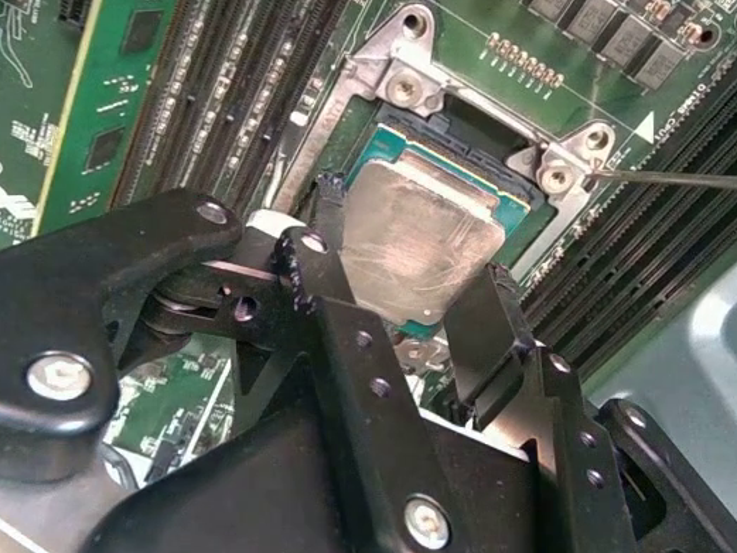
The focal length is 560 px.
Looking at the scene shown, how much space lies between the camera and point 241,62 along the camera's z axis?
0.443ft

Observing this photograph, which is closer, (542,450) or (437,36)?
(542,450)

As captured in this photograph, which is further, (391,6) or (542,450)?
(391,6)

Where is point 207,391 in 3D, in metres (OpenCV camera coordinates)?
(-0.058, 0.041, 0.202)

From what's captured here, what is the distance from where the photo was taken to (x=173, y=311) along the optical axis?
98mm

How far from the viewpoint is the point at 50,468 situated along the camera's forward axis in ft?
0.19

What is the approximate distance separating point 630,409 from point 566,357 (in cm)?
7.4

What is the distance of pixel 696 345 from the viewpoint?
170 millimetres

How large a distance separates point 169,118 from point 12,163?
5.0 centimetres

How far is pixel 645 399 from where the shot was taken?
0.18 metres

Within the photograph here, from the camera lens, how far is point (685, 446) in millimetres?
158

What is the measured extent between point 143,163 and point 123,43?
40 millimetres

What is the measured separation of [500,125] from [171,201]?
0.278ft

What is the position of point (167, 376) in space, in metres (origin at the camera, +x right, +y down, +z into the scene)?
(-0.071, 0.036, 0.198)

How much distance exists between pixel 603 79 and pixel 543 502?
0.10 m

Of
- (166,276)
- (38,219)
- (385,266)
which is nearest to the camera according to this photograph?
(166,276)

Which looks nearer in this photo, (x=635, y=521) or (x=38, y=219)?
(x=635, y=521)

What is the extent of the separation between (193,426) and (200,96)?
0.13m

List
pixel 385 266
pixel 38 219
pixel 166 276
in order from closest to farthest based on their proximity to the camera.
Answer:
pixel 166 276, pixel 38 219, pixel 385 266

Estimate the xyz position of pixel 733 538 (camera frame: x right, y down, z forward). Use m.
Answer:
(0.060, 0.043, 0.090)

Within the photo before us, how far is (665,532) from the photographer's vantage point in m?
0.09

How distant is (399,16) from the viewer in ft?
0.42

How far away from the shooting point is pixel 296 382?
0.299ft
